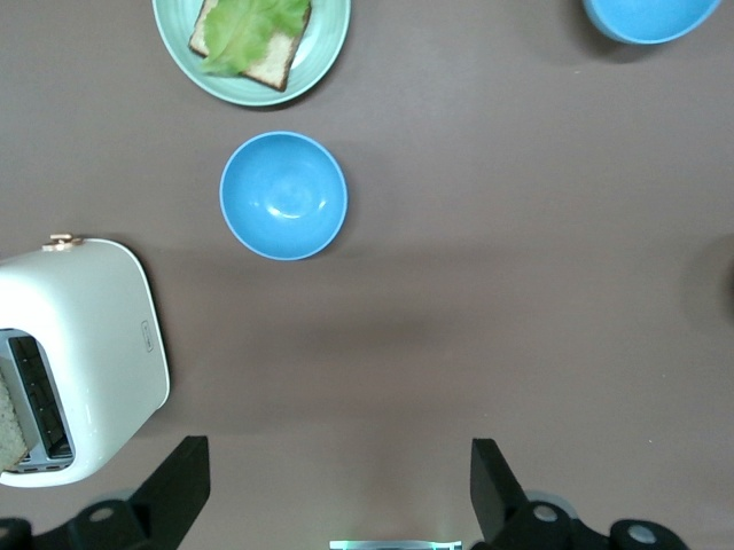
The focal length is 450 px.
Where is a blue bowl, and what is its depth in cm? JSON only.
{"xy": [283, 186], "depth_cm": 50.8}
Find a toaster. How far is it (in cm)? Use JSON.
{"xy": [83, 354], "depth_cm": 41.2}
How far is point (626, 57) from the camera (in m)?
0.479
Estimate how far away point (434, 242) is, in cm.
53.5
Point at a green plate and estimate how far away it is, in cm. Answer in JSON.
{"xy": [177, 23], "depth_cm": 46.3}
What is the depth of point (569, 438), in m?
0.603
